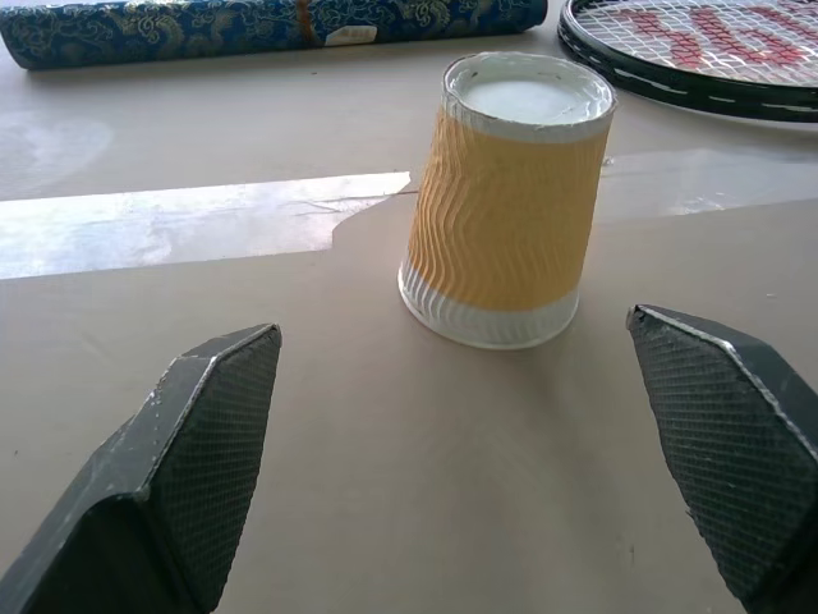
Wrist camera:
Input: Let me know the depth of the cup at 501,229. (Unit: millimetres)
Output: Depth: 152 mm.
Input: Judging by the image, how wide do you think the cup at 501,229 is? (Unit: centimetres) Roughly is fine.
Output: 6 cm or so.
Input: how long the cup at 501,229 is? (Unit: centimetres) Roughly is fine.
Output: I'd put the cup at 501,229 at 10 cm.
